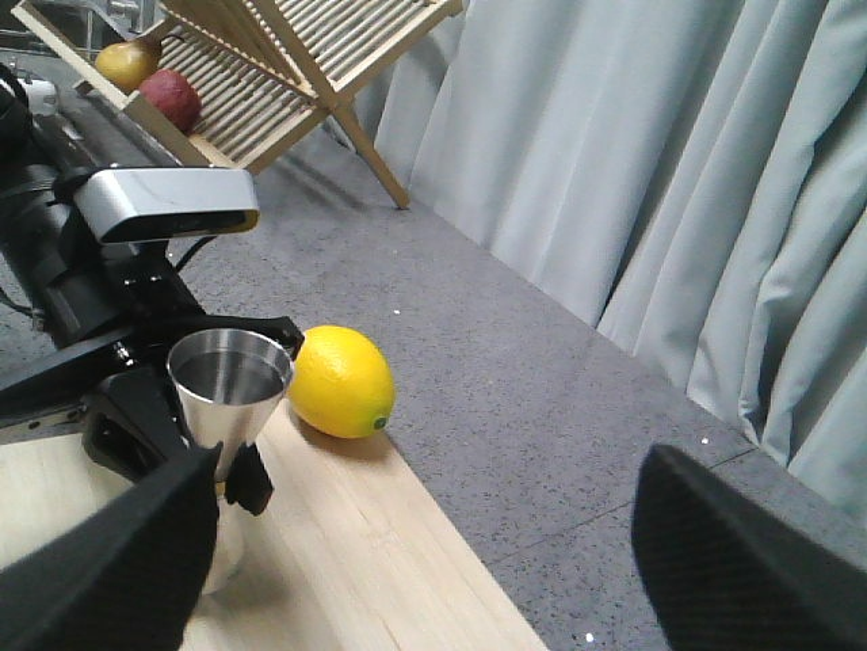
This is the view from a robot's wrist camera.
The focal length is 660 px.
Which of the jigger or the lemon could a straight wire from the camera reach only using the longer length?
(1) the jigger
(2) the lemon
Answer: 2
Want the jigger farther from the image centre? Push it from which side, left or right?
(1) left
(2) right
Answer: 2
Suppose one were moved onto the camera's line of sight to the other, both keeping their distances. Which of the lemon or the jigger would be blocked?
(1) the lemon
(2) the jigger
Answer: 1
